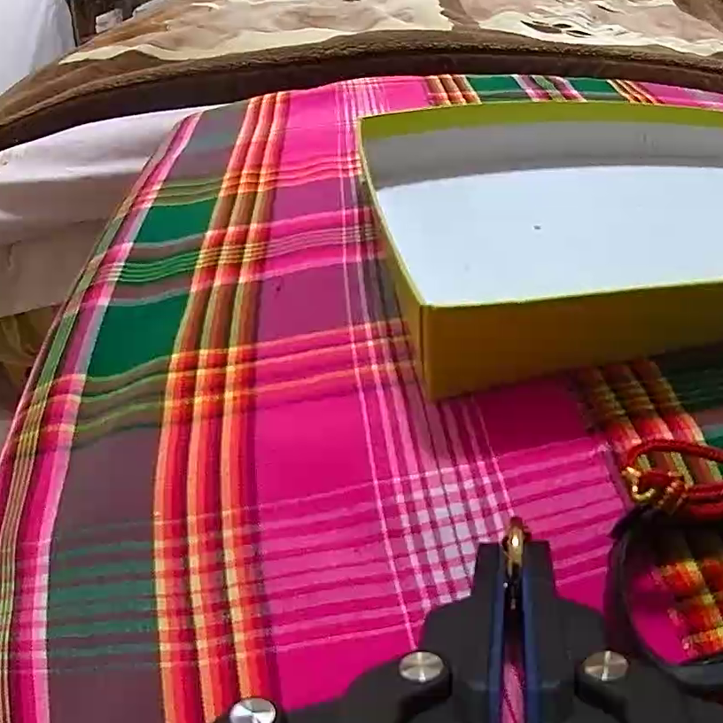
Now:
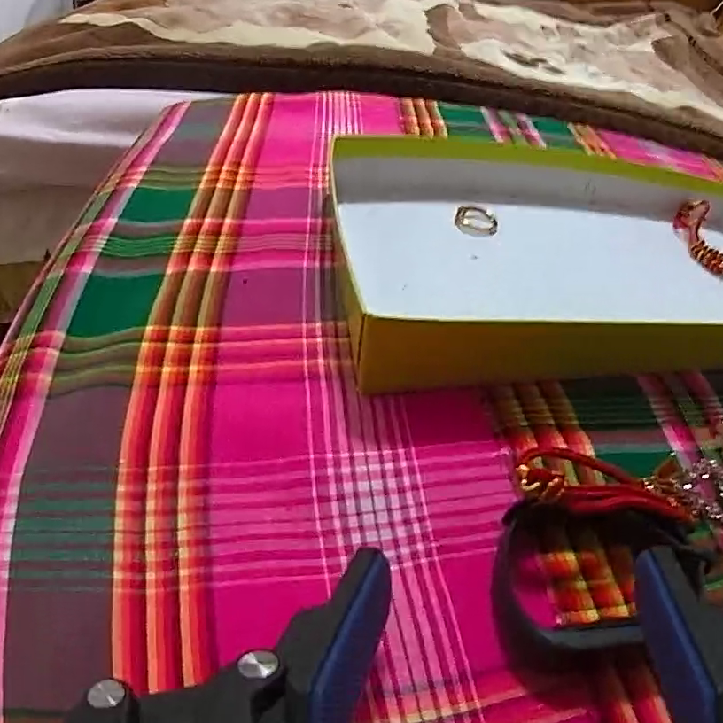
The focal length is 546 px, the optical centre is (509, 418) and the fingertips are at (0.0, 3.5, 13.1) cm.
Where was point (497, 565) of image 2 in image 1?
[610, 589]
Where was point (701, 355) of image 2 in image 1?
out of view
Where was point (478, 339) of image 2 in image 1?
[555, 320]
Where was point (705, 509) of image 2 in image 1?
out of view
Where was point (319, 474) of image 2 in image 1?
[387, 503]
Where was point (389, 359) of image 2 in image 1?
[456, 355]
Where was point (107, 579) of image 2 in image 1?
[153, 653]
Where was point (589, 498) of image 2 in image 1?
[714, 499]
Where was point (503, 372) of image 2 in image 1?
[587, 355]
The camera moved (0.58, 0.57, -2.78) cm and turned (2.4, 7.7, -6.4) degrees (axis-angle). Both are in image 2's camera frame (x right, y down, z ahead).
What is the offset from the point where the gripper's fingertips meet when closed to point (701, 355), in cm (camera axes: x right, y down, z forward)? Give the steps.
Match in image 1: out of view, so can't triangulate
Depth by eye ~ 22.7 cm
Right of the camera ~ 8.4 cm
Down from the camera ~ -2.7 cm
Offset = (right, down, depth) - fingertips = (8.4, -2.7, 22.7) - (0.0, 3.5, 13.1) = (8.4, -6.2, 9.6) cm
Between the fingers? no
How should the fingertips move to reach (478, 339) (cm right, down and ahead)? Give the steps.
Match in image 1: (555, 320)
Lens distortion: too large to triangulate
Depth by eye ~ 17.5 cm
Right of the camera = (x - centre x) * depth / focal length = (478 - 509) * 17.5 / 546 = -1.0 cm
Down from the camera = (y - centre y) * depth / focal length = (339 - 418) * 17.5 / 546 = -2.5 cm
Offset = (right, down, depth) - fingertips = (-1.0, -2.5, 17.5) - (0.0, 3.5, 13.1) = (-1.0, -6.0, 4.4) cm
Between the fingers? no
